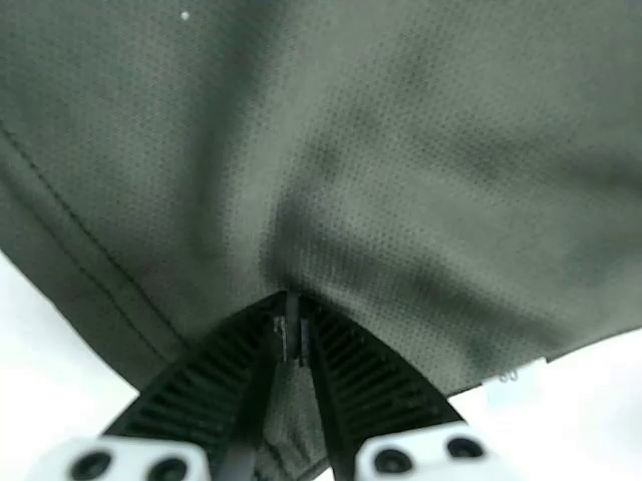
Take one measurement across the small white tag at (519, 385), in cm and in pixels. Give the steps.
Actual span ≈ 1.7 cm
Edges: (488, 398), (541, 377)
Span in the image = √((541 − 488)² + (398 − 377)²) = 57 px
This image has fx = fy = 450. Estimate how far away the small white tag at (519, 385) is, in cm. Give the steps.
Depth = focal length × actual span ÷ span in the image = 450 × 1.7 ÷ 57 = 13.4 cm
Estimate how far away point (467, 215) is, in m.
0.120
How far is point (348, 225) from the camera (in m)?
0.112
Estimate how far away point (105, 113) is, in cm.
10.4
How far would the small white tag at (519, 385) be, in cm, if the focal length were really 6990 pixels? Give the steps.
Depth = focal length × actual span ÷ span in the image = 6990 × 1.7 ÷ 57 = 208.5 cm
